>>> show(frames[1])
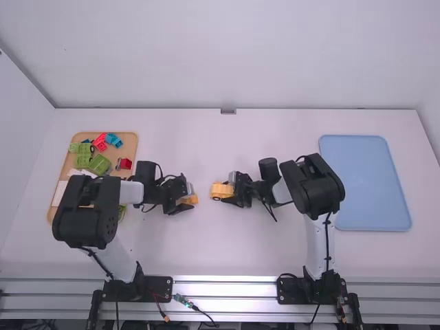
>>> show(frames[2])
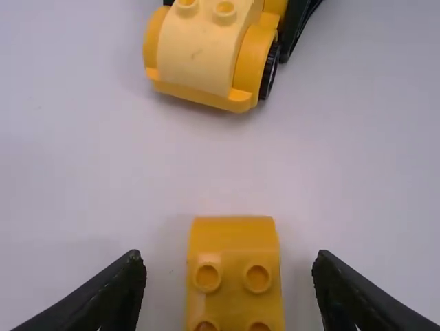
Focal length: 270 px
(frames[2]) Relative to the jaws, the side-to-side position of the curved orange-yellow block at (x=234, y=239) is 0.1in to the right.
